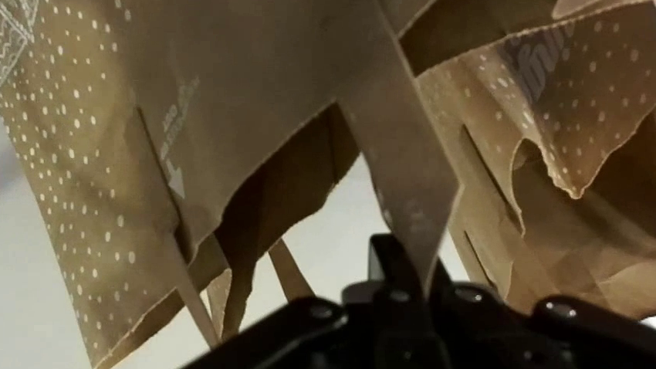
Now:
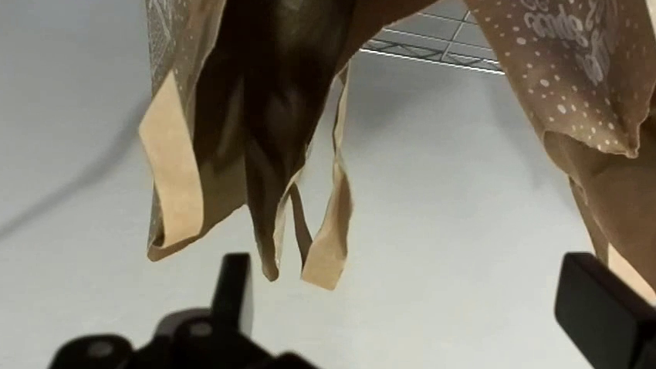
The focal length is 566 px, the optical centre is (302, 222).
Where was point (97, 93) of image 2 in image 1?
out of view
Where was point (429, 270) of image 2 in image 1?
hidden
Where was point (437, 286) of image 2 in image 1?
hidden
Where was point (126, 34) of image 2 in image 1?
out of view
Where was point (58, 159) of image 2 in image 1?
out of view
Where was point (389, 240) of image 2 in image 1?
hidden
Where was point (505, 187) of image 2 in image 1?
hidden
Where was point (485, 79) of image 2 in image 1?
hidden
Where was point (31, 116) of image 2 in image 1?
out of view
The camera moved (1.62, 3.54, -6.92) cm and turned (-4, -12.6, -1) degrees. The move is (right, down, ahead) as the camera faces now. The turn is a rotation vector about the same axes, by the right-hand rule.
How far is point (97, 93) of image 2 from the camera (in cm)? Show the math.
In image 1: out of view, so can't triangulate
Estimated depth: about 73.9 cm
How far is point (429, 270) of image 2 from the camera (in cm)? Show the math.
In image 1: hidden, so can't triangulate
Estimated depth: about 70.3 cm
